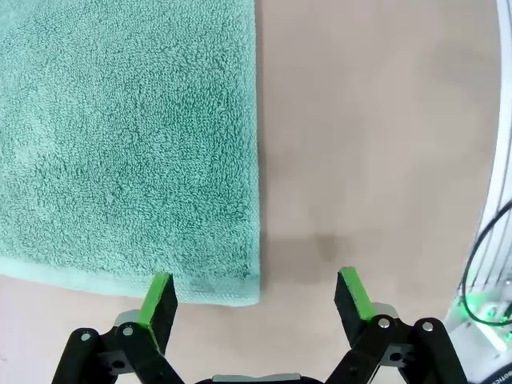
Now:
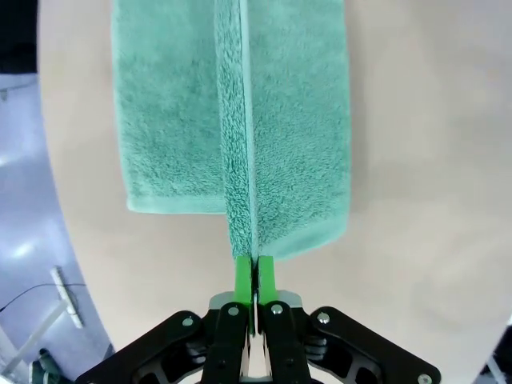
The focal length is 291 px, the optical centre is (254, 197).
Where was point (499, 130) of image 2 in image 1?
[297, 189]
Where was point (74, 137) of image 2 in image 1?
out of view
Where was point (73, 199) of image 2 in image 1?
out of view
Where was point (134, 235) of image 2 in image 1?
out of view
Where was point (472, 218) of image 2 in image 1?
[252, 325]
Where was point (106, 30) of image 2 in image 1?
out of view
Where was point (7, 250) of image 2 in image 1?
out of view
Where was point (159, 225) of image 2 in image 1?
out of view
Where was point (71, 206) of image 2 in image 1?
out of view
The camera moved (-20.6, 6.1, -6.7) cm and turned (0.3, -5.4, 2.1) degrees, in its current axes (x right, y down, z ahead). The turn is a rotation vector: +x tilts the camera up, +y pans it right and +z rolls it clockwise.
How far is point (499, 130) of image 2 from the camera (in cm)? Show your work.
Same point in image 1: (297, 189)
Lens distortion: too large to triangulate
Depth by eye ≈ 20.6 cm
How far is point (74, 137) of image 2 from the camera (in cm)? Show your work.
Same point in image 1: out of view, so can't triangulate
Depth by eye ≈ 25.8 cm
